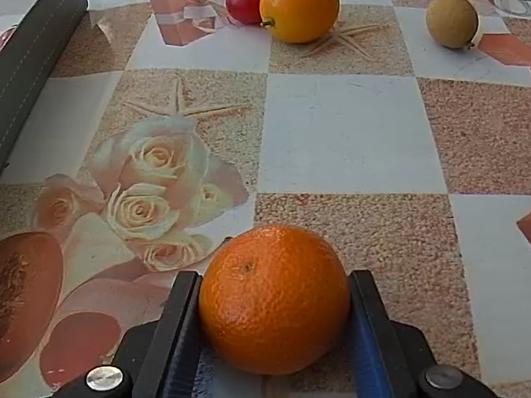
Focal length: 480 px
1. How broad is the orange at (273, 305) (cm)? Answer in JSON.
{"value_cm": 3.4}
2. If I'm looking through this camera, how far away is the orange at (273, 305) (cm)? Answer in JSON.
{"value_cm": 9.8}
